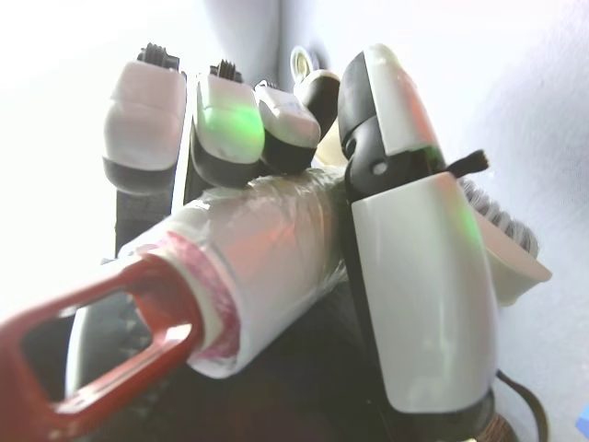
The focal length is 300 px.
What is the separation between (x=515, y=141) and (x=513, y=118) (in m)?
0.017

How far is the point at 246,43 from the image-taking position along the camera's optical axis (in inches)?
16.93

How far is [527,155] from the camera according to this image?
0.205m

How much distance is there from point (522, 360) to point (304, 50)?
0.444 metres

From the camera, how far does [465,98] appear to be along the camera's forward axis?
23.0cm

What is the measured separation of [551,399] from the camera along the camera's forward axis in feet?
0.884

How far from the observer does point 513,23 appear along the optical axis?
0.587 feet

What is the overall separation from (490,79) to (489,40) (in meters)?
0.026

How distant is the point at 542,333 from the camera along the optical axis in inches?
10.01

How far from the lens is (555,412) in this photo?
0.268 meters

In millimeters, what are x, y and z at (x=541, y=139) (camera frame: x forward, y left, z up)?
(194, -170, 68)

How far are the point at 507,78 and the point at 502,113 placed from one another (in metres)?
0.024

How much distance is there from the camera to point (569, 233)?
202 mm

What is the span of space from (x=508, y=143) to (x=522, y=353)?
0.690ft

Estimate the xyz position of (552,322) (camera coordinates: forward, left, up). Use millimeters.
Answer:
(242, -223, -74)

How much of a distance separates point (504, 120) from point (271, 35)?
37.1cm

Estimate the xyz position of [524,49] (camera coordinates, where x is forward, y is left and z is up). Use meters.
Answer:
(0.180, -0.149, 0.123)

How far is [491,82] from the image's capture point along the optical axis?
20.7 cm
